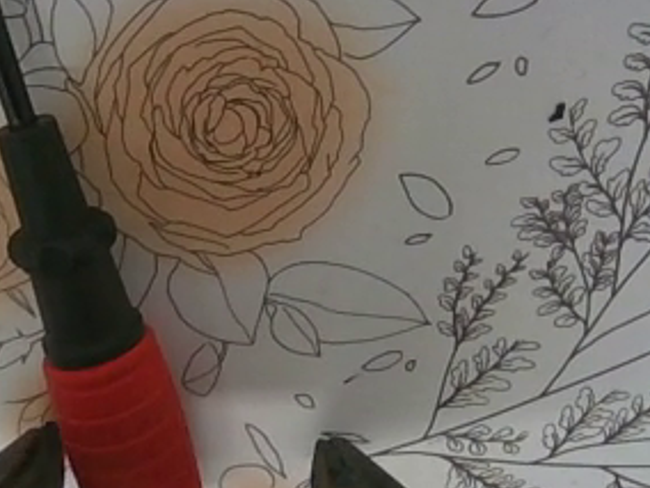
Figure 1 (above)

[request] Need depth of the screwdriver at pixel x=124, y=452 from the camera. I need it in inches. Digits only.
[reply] 5.0
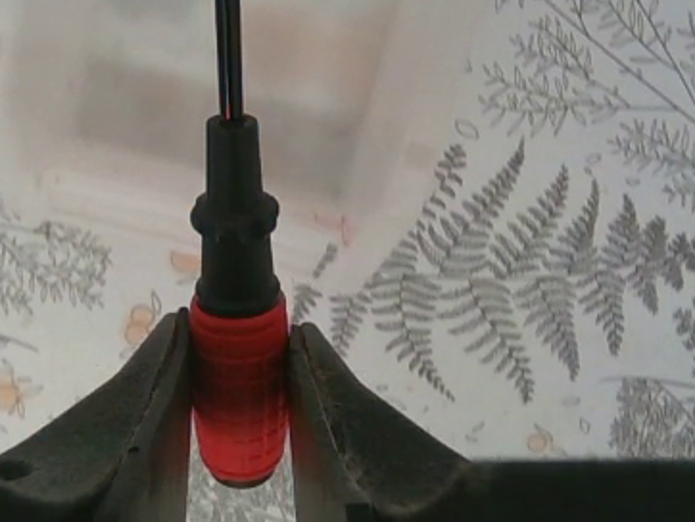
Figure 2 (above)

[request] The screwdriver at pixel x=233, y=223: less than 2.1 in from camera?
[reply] No.
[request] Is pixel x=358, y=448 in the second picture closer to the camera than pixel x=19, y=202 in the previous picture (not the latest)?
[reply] Yes.
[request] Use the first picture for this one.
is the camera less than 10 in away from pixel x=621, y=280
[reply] Yes.
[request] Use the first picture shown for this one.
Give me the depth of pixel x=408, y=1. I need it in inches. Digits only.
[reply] 4.8
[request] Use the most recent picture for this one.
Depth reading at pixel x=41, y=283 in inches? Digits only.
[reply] 10.8
